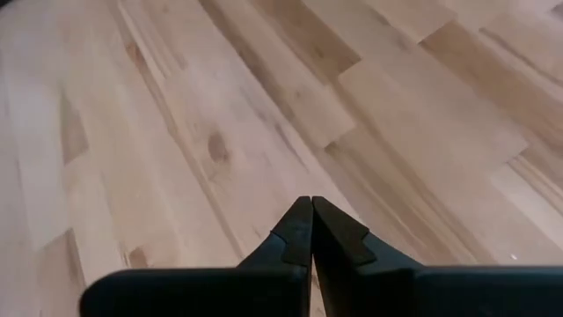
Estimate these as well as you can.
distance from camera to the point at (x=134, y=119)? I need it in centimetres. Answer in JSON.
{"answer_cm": 29.3}
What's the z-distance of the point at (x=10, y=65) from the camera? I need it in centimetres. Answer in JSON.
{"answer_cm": 37.8}
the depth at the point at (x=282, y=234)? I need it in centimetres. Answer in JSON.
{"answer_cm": 7.3}
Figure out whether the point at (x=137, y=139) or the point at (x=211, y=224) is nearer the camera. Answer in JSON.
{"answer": "point at (x=211, y=224)"}
